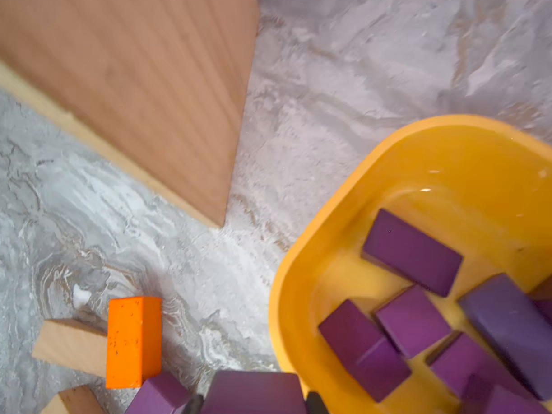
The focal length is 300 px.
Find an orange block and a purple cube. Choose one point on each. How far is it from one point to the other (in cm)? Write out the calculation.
Orange block: at (133, 313), depth ≈ 22.5 cm
Purple cube: at (398, 247), depth ≈ 19.1 cm
Difference across the image ≈ 18.5 cm
Depth difference = 22.5 - 19.1 = 3.4 cm
Straight-line distance = √(difference across the image² + depth difference²) = √(18.5² + 3.4²) = 18.8 cm
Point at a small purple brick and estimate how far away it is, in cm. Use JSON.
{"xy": [160, 399], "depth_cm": 20.6}
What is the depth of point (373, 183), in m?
0.19
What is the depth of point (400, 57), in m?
0.24
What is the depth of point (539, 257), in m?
0.19
